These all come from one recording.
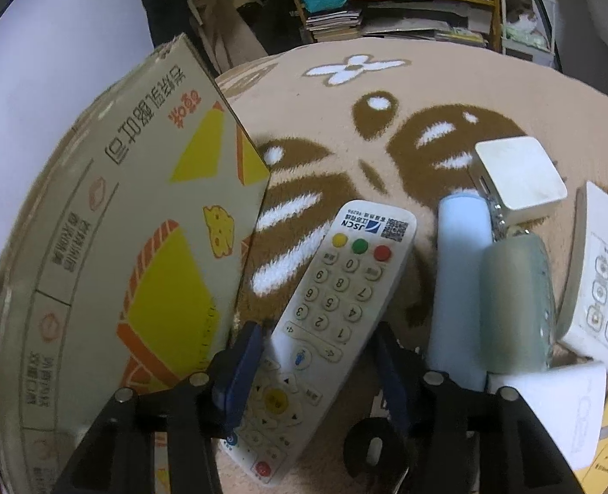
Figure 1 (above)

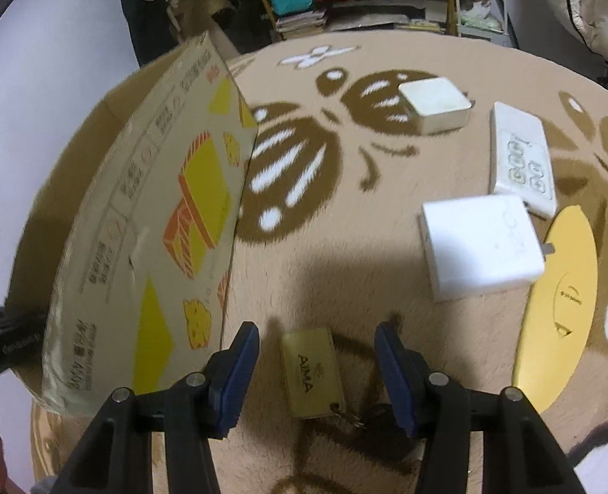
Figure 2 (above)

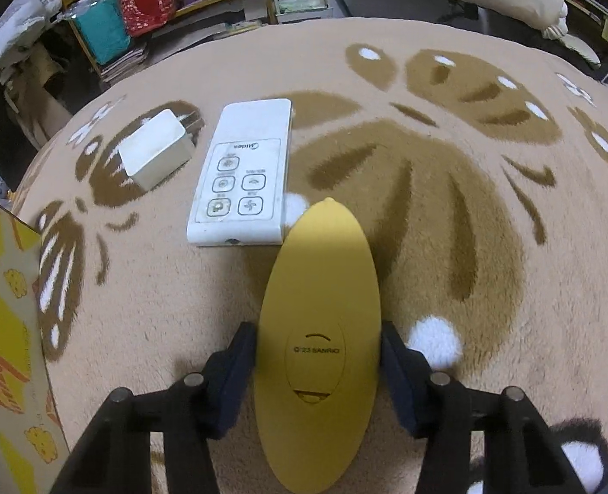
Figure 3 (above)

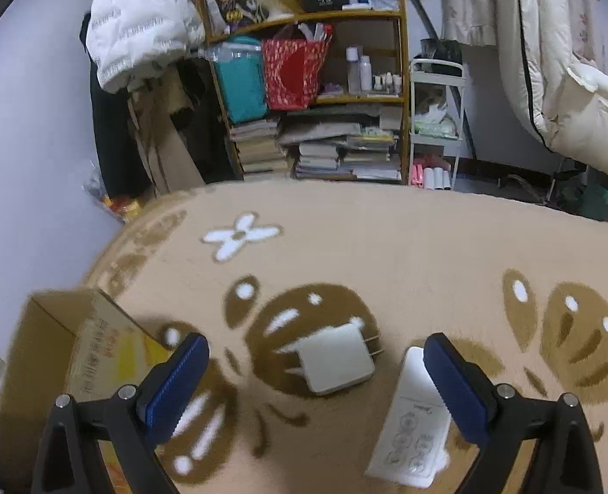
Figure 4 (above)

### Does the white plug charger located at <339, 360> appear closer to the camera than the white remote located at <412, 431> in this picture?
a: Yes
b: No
b

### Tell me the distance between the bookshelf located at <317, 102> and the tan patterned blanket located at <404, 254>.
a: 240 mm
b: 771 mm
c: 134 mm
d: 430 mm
b

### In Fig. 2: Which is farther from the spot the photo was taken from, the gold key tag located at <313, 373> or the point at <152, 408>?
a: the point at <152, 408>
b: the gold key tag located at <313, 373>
b

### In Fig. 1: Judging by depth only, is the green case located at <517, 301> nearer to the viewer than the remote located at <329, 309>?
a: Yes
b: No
a

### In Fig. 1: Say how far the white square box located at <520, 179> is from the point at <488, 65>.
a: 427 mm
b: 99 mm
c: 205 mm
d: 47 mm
c

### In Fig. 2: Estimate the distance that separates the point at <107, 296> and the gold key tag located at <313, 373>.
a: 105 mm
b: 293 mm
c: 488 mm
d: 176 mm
a

